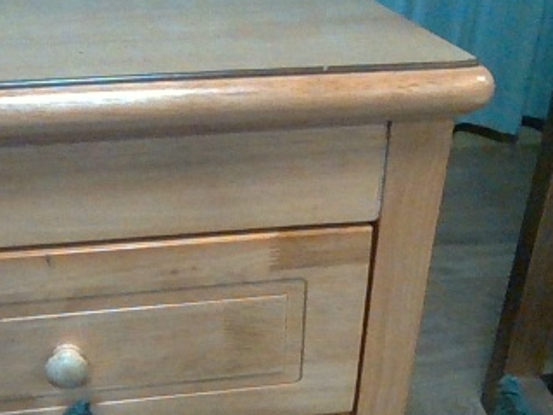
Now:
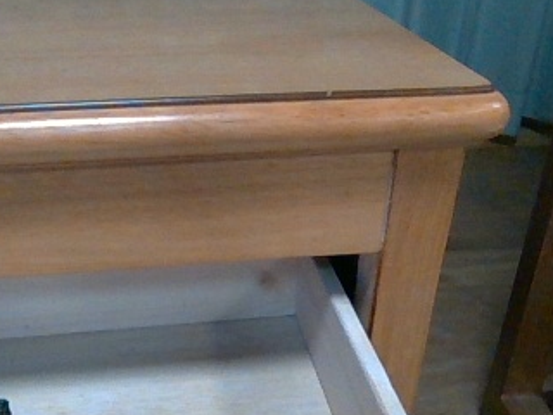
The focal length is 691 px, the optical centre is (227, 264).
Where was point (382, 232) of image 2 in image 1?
[377, 201]
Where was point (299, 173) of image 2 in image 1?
[299, 144]
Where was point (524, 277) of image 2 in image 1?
[521, 261]
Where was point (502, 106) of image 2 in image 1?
[486, 79]
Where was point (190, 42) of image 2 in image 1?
[196, 28]
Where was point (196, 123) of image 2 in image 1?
[202, 97]
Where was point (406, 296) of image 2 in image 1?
[402, 263]
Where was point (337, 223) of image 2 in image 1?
[335, 192]
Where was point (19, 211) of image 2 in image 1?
[40, 181]
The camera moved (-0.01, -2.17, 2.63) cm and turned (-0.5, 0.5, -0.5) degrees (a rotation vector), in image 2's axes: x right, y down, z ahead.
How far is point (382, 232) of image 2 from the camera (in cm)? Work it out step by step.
Match in image 1: (377, 201)
Lens distortion: small
Corrected for the turn = (377, 201) rotated by (0.5, -0.5, 0.5) degrees = (371, 196)
Shift in y = 196 - 232 = -36 px
Pixels from centre = 196 - 264 = -68 px
Depth = (focal length · move down - pixels from centre · move ahead) / shift = (691 · (-2.17) - (-68) · 2.63) / (-36) = (-1499.47 - (-178.84)) / (-36) = -1320.63 / (-36) = 36.7 cm
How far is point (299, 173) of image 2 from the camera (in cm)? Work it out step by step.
Match in image 1: (299, 144)
Lens distortion: small
Corrected for the turn = (299, 144) rotated by (0.5, -0.5, 0.5) degrees = (294, 138)
Shift in y = 138 - 173 = -35 px
Pixels from centre = 138 - 264 = -126 px
Depth = (focal length · move down - pixels from centre · move ahead) / shift = (691 · (-2.17) - (-126) · 2.63) / (-35) = (-1499.47 - (-331.38)) / (-35) = -1168.09 / (-35) = 33.4 cm
